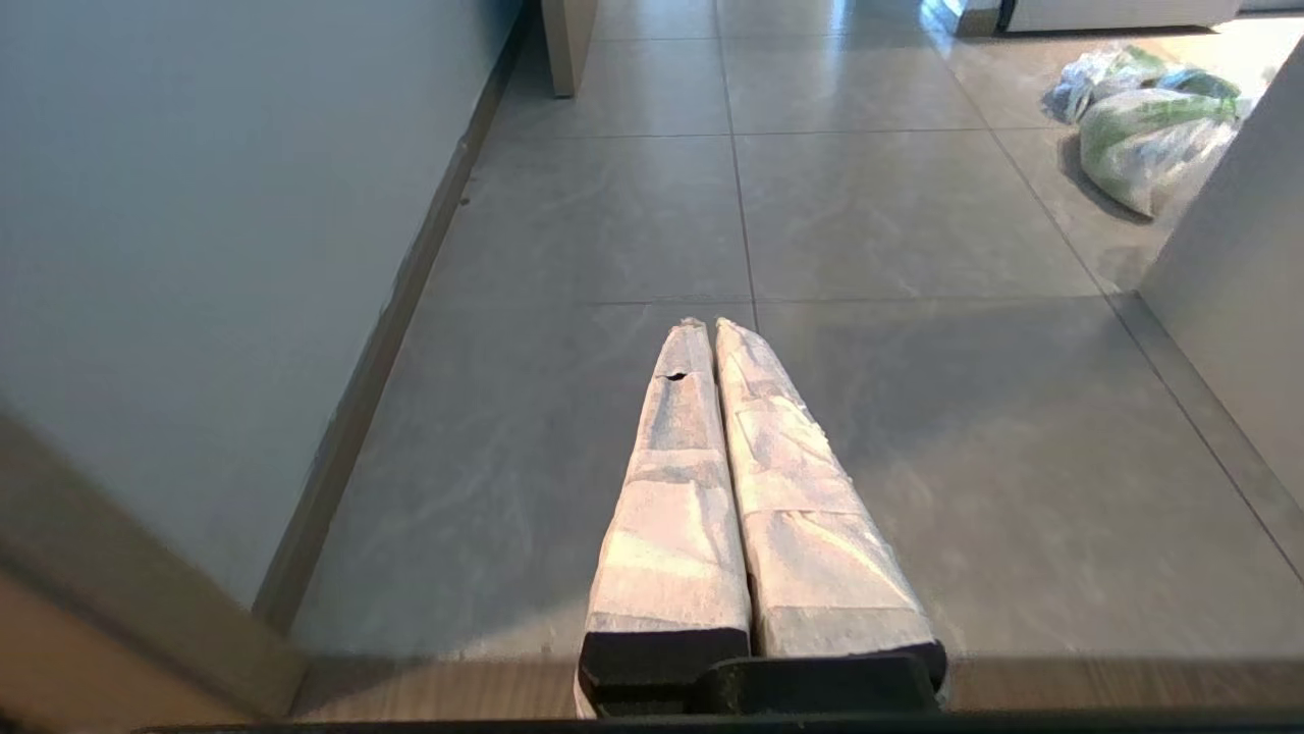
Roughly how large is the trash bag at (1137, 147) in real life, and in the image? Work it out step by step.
Physical span ≈ 24.4 cm
Edge pixels: (1097, 184), (1195, 95)
Span in pixels = sqrt((1195 - 1097)^2 + (184 - 95)^2) = 132 px
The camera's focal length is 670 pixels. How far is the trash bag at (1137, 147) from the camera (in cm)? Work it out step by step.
Depth = focal length * physical span / span in pixels = 670 * 24.4 / 132 = 123.8 cm
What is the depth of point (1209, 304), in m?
0.97
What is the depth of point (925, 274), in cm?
117.7
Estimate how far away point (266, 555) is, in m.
0.74
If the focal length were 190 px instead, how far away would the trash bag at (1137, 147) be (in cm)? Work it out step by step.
Depth = focal length * physical span / span in pixels = 190 * 24.4 / 132 = 35.1 cm
